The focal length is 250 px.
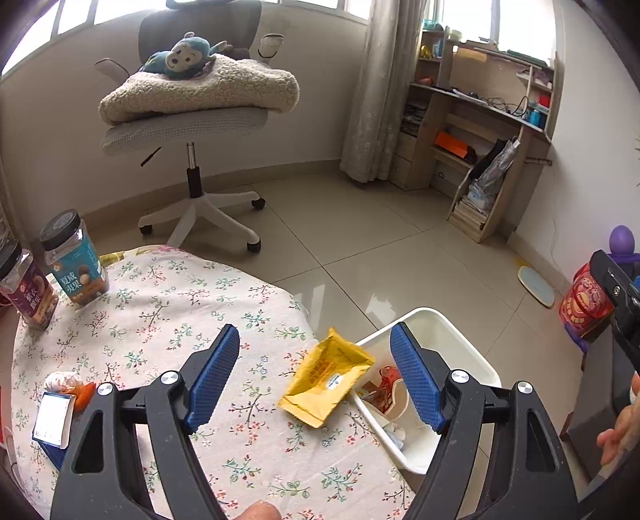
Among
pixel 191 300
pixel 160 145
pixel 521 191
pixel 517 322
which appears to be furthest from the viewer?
pixel 521 191

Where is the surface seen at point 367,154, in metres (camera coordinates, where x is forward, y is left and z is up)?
(1.259, -0.288, 0.617)

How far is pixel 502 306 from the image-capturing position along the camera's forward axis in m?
0.790

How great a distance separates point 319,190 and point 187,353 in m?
1.166

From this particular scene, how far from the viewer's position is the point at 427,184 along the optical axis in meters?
1.578

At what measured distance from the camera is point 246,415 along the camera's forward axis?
0.247m

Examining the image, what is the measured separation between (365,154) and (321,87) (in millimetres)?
476

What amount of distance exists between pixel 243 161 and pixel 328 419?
4.269 ft

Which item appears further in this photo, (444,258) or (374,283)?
(444,258)

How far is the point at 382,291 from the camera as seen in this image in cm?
80.6

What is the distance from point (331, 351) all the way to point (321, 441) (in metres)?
0.117

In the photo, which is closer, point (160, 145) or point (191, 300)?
point (191, 300)

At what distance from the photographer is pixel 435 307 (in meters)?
0.769

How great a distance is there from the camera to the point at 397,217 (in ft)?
3.944

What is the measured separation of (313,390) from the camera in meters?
0.266

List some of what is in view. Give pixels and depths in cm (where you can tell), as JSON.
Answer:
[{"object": "orange scrap", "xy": [86, 394]}, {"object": "small white box", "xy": [54, 418]}, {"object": "white plastic waste bin", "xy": [472, 352], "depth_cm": 33.6}, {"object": "crumpled yellow foil snack wrapper", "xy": [326, 378], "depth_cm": 28.4}]

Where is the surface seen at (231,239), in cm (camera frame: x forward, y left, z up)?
(91.5, 32.3, 9.9)

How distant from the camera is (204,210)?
2.710 feet
